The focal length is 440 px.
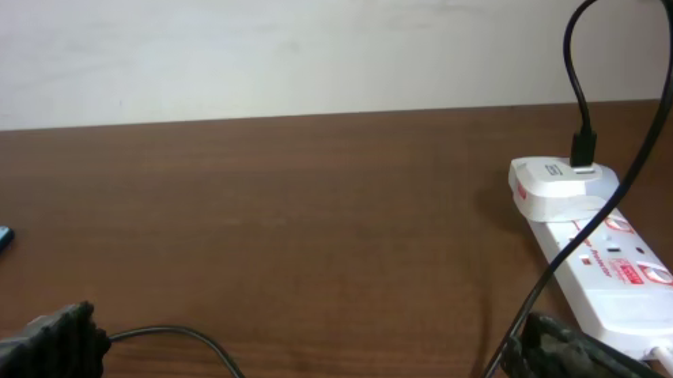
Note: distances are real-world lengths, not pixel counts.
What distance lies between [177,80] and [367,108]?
271mm

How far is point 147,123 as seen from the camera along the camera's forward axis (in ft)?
2.096

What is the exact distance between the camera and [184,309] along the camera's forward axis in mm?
329

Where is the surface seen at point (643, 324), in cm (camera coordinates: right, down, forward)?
(17.9, 7.9, 27.0)

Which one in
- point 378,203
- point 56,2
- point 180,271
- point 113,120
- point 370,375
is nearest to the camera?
point 370,375

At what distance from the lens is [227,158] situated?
1.739 ft

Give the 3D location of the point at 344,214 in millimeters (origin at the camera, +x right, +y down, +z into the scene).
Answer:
(7, 23, 422)

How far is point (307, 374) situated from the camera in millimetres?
280

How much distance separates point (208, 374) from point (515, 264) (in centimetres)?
23.9

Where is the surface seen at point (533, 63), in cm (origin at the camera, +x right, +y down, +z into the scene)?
(25.5, -16.3, 57.7)

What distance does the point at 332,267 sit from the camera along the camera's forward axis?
36.0cm

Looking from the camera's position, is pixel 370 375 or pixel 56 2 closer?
pixel 370 375

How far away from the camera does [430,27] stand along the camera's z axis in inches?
21.90

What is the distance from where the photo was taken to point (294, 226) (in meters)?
0.409

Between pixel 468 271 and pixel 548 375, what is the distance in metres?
0.272

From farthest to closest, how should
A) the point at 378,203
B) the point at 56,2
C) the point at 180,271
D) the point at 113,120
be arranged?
1. the point at 113,120
2. the point at 56,2
3. the point at 378,203
4. the point at 180,271

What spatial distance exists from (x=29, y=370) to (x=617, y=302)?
1.027 ft

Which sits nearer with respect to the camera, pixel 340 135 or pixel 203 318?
pixel 203 318

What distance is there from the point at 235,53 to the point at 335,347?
16.75 inches

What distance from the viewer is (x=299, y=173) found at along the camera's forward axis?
0.491 meters

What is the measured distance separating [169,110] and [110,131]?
0.295ft

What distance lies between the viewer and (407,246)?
0.377 m
